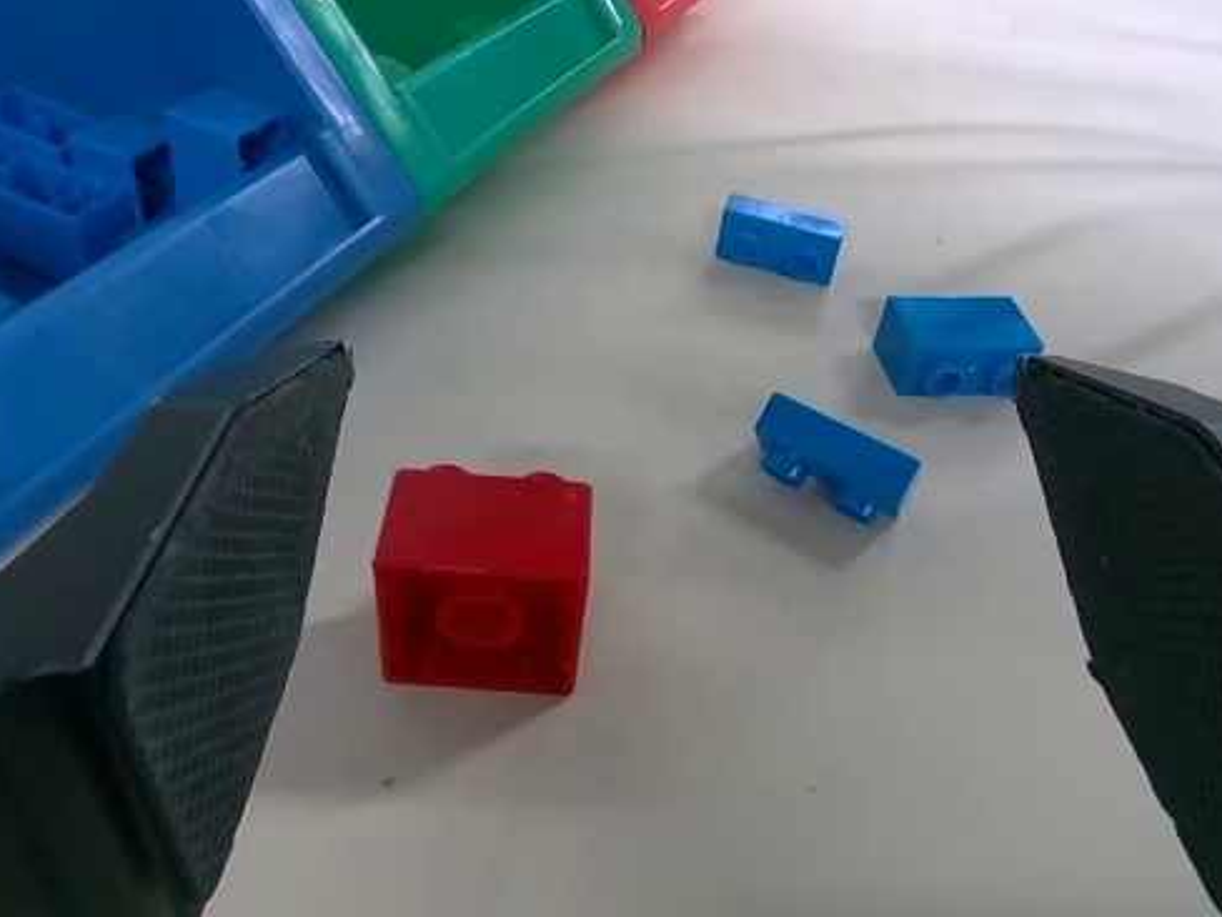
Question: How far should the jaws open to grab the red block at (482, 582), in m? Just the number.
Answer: 0.031

